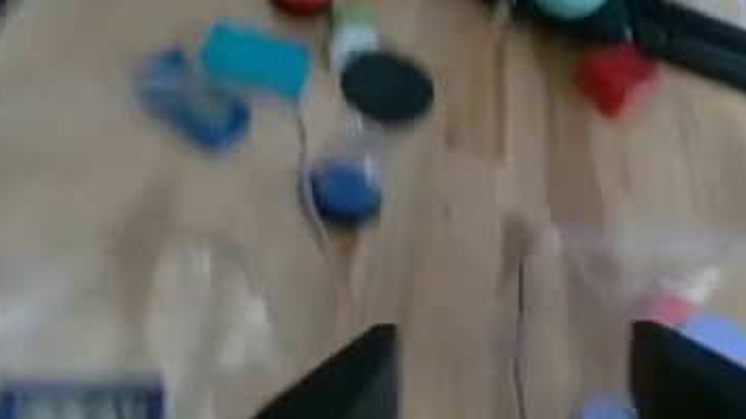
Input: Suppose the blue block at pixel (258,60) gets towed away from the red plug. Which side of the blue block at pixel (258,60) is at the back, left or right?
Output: Right
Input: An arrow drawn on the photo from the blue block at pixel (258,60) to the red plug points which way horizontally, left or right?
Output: Right
